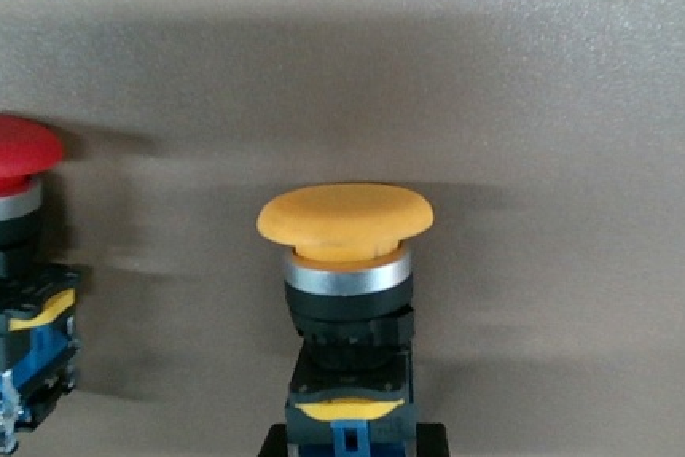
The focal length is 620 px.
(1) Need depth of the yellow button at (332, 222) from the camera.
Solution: ~13.2 centimetres.
